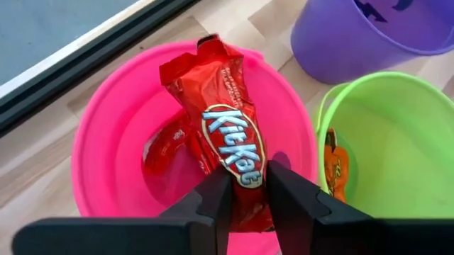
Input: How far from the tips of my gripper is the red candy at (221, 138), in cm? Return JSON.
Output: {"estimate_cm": 2.7}
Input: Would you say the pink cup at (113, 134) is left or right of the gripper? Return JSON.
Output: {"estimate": "left"}
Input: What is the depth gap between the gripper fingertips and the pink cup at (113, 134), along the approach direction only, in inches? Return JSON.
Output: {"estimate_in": 2.0}
